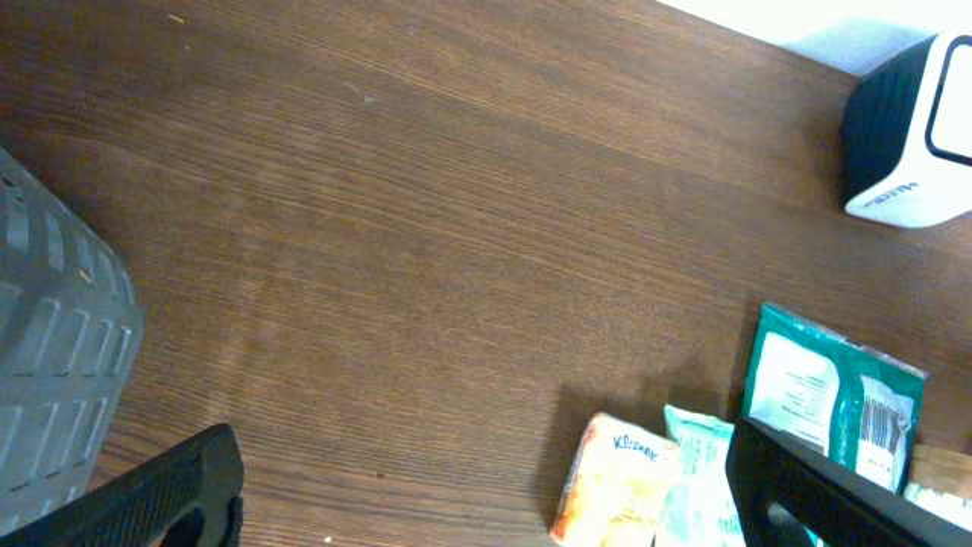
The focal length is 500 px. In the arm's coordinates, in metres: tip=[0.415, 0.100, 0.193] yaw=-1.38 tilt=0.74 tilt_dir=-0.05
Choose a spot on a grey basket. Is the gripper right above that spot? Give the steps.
Grey basket: at (69, 304)
Spot straight below the gripper: (410, 420)
Offset right in the picture ≈ -0.134 m
Offset up in the picture ≈ 0.042 m
Picture right, in the arm's axes = (cos(yaw), sin(yaw)) = (cos(-1.38), sin(-1.38)) = (0.190, -0.982)
Picture up, in the arm's axes = (-sin(yaw), cos(yaw)) = (0.982, 0.190)
Move = offset right × picture right + offset up × picture up = -0.134 × (0.190, -0.982) + 0.042 × (0.982, 0.190) = (0.016, 0.140) m
Target = tip + move = (0.415, 0.100) + (0.016, 0.140) = (0.431, 0.240) m
Length of the move = √(0.016² + 0.140²) = 0.141 m
Lined up (within 0.02 m)? 0.141 ≥ 0.02, so no
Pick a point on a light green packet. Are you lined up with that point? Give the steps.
Light green packet: at (831, 392)
Spot straight below the gripper: (410, 420)
Offset right in the picture ≈ 0.291 m
Offset up in the picture ≈ 0.018 m
Picture right, in the arm's axes = (cos(yaw), sin(yaw)) = (cos(-1.38), sin(-1.38)) = (0.190, -0.982)
Picture up, in the arm's axes = (-sin(yaw), cos(yaw)) = (0.982, 0.190)
Move = offset right × picture right + offset up × picture up = 0.291 × (0.190, -0.982) + 0.018 × (0.982, 0.190) = (0.073, -0.282) m
Target = tip + move = (0.415, 0.100) + (0.073, -0.282) = (0.488, -0.182) m
Length of the move = √(0.073² + (-0.282)²) = 0.291 m
Lined up (within 0.02 m)? 0.291 ≥ 0.02, so no
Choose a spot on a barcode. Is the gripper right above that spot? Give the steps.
Barcode: at (883, 430)
Spot straight below the gripper: (410, 420)
Offset right in the picture ≈ 0.327 m
Offset up in the picture ≈ -0.007 m
Picture right, in the arm's axes = (cos(yaw), sin(yaw)) = (cos(-1.38), sin(-1.38)) = (0.190, -0.982)
Picture up, in the arm's axes = (-sin(yaw), cos(yaw)) = (0.982, 0.190)
Move = offset right × picture right + offset up × picture up = 0.327 × (0.190, -0.982) + (-0.007) × (0.982, 0.190) = (0.055, -0.322) m
Target = tip + move = (0.415, 0.100) + (0.055, -0.322) = (0.470, -0.222) m
Length of the move = √(0.055² + (-0.322)²) = 0.327 m
Lined up (within 0.02 m)? 0.327 ≥ 0.02, so no
